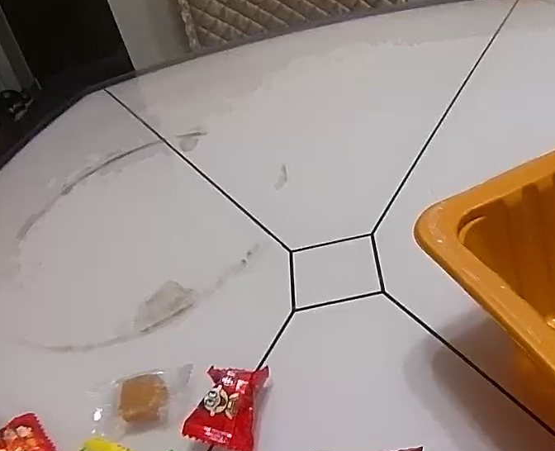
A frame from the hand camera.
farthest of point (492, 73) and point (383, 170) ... point (492, 73)
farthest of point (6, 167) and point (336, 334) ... point (6, 167)
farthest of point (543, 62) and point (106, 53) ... point (106, 53)
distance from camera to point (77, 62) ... 3051mm
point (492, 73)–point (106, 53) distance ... 2863mm
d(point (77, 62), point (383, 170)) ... 3017mm
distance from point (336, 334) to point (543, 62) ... 300mm
